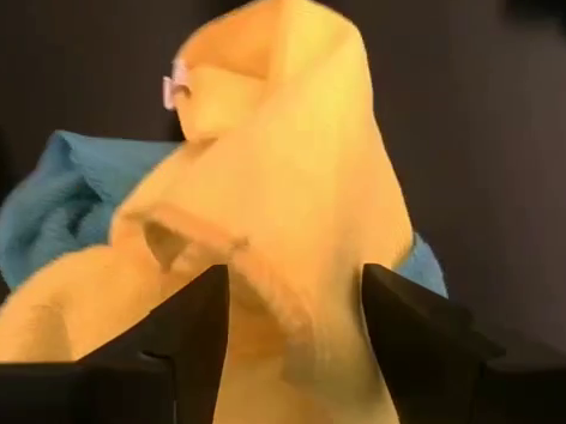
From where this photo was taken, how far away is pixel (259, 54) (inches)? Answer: 6.4
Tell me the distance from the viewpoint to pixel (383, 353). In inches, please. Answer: 3.5
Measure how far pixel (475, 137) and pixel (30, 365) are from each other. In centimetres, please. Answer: 27.2
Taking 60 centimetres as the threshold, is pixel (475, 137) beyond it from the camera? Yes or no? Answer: no
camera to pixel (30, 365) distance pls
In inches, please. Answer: 1.3
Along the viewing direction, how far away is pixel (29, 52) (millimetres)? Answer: 195
